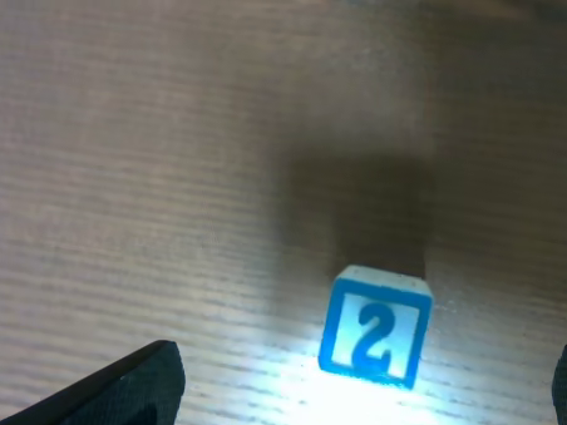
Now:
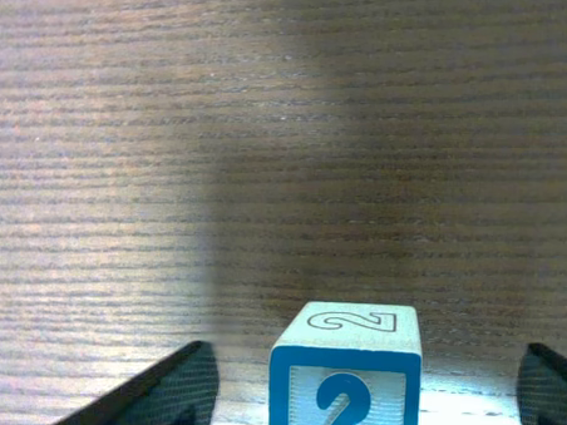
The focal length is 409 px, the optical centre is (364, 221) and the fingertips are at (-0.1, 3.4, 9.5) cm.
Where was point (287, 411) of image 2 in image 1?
[339, 323]
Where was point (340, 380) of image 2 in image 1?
[375, 307]
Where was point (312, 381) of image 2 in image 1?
[357, 306]
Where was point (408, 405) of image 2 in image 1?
[418, 330]
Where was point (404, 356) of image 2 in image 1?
[421, 297]
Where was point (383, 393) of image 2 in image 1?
[403, 320]
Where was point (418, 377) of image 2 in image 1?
[427, 315]
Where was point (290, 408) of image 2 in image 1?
[340, 321]
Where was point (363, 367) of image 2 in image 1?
[392, 301]
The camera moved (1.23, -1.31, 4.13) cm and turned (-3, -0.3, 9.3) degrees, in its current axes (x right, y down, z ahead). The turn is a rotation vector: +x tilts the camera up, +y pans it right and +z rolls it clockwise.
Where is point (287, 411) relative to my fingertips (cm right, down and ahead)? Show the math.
In image 1: (339, 323)
Lens distortion: small
Corrected for the turn = (339, 323) rotated by (3, 0.3, -9.3) degrees = (356, 303)
Parallax in y = 303 - 411 = -108 px
Pixels from centre = 303 - 221 = 82 px
Depth = (focal length * move down - pixels from centre * move ahead) / parallax = (409 * (-1.31) - 82 * 4.13) / (-108) = (-535.79 - 338.66) / (-108) = -874.45 / (-108) = 8.1 cm
Right of the camera = (x - centre x) * depth / focal length = (287 - 364) * 8.1 / 409 = -1.5 cm
Down from the camera = (y - centre y) * depth / focal length = (411 - 221) * 8.1 / 409 = 3.8 cm
From the fingertips = (right, down, depth) - fingertips = (-1.5, 3.8, 8.1) - (-0.1, 3.4, 9.5) = (-1.4, 0.4, -1.4) cm
Between the fingers? yes
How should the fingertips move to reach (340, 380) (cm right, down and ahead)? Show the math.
In image 1: (375, 307)
Lens distortion: small
Corrected for the turn = (375, 307) rotated by (3, 0.3, -9.3) degrees = (389, 282)
Parallax in y = 282 - 380 = -98 px
Pixels from centre = 282 - 221 = 61 px
Depth = (focal length * move down - pixels from centre * move ahead) / parallax = (409 * (-1.31) - 61 * 4.13) / (-98) = (-535.79 - 251.93) / (-98) = -787.72 / (-98) = 8.0 cm
Right of the camera = (x - centre x) * depth / focal length = (340 - 364) * 8.0 / 409 = -0.5 cm
Down from the camera = (y - centre y) * depth / focal length = (380 - 221) * 8.0 / 409 = 3.1 cm
From the fingertips = (right, down, depth) - fingertips = (-0.5, 3.1, 8.0) - (-0.1, 3.4, 9.5) = (-0.4, -0.3, -1.5) cm
Between the fingers? yes
